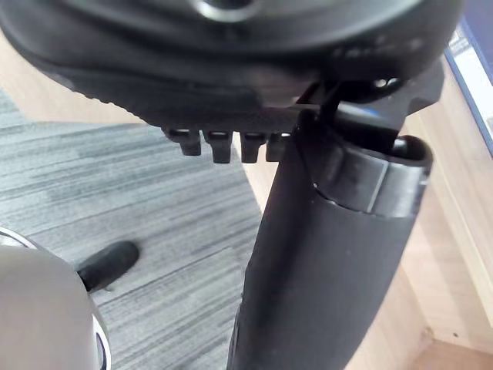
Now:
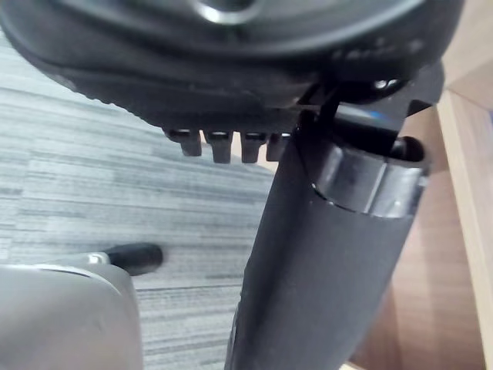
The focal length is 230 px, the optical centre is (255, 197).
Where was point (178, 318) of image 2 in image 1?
[180, 299]
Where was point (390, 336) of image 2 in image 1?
hidden
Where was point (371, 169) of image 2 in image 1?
on the gripper
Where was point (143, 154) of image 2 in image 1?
[68, 161]
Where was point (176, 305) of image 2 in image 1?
[173, 289]
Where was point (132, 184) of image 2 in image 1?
[72, 197]
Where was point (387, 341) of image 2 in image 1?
hidden
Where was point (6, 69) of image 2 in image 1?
out of view
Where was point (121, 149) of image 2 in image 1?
[40, 165]
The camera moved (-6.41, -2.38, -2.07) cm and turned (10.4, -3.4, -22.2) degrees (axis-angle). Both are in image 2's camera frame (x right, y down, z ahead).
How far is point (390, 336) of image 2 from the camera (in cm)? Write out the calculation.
Same point in image 1: hidden, so can't triangulate
Estimated depth ≈ 68.6 cm
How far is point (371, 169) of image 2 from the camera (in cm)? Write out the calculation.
Same point in image 1: it moves with the camera, so can't triangulate
Estimated depth ≈ 4.0 cm
